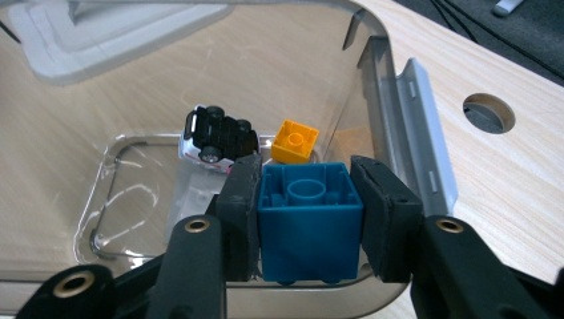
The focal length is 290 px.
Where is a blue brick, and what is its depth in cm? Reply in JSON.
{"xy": [310, 222], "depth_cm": 8.4}
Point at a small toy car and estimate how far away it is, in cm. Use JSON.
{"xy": [218, 136], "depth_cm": 22.0}
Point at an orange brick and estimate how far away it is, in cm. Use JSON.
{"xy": [295, 141], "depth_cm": 24.2}
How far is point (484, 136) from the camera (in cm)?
27.6
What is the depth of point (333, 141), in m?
0.231
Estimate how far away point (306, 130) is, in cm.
24.6
